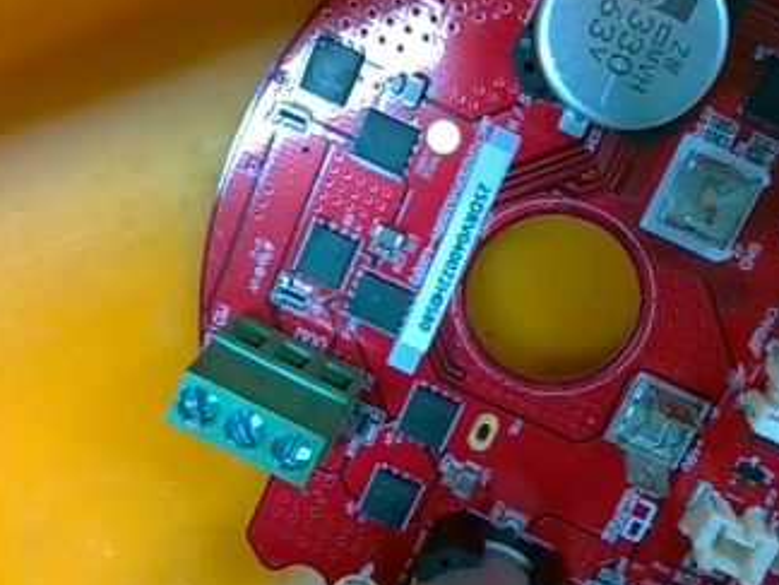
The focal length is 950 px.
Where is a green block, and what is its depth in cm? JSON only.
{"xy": [258, 393], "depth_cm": 9.2}
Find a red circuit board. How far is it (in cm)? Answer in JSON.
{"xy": [631, 569], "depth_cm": 10.6}
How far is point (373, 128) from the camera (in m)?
0.095
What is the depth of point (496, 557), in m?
0.102
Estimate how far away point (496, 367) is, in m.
0.100
